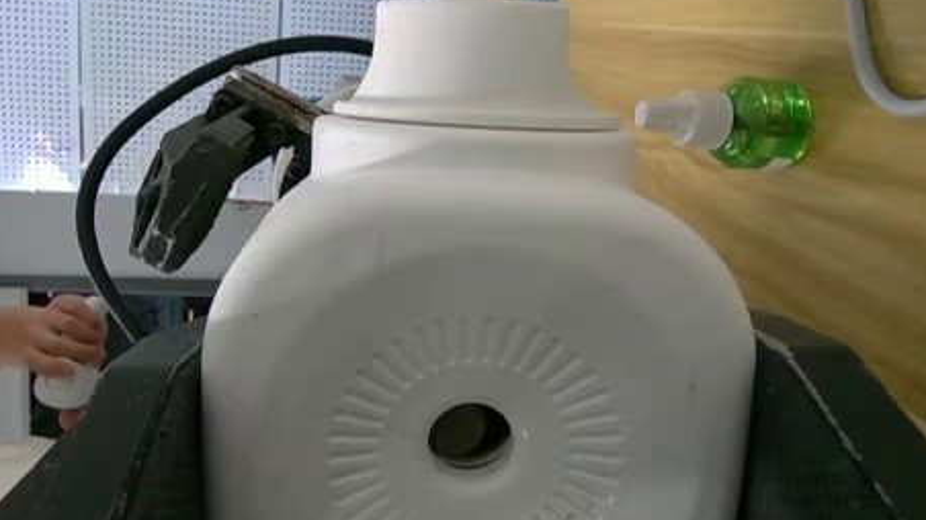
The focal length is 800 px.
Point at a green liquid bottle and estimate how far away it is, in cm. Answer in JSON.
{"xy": [750, 123], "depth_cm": 37.3}
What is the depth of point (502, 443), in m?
0.084
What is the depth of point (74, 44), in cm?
122.2
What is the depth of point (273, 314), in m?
0.076
